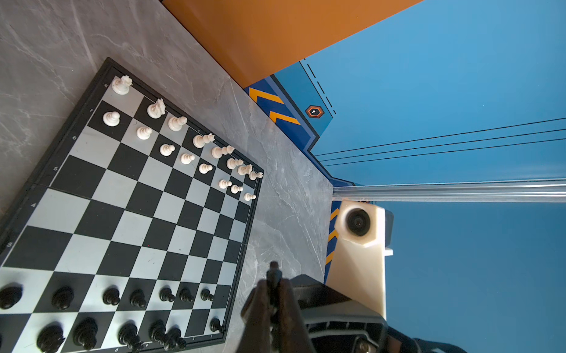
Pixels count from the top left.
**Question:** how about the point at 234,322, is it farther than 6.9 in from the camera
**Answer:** Yes.

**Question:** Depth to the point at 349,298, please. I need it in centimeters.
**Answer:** Around 15.4 cm.

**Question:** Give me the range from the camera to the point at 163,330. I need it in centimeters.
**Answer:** Around 27.5 cm.

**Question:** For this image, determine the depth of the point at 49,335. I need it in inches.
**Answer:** Around 7.6 in.

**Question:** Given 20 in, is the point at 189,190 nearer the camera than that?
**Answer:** Yes.

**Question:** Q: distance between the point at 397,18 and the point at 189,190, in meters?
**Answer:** Around 0.399 m.

